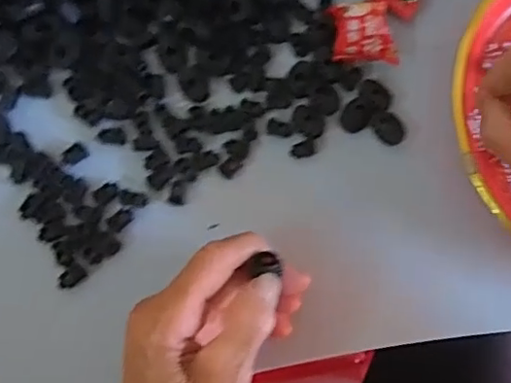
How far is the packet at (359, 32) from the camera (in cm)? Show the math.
Edge pixels: (332, 51), (397, 51)
True size: about 4.0 cm
Size in the image = 397 - 332 = 65 px
Focal length: about 580 px
Depth = focal length * true size / size in the image = 580 * 4.0 / 65 = 35.7 cm
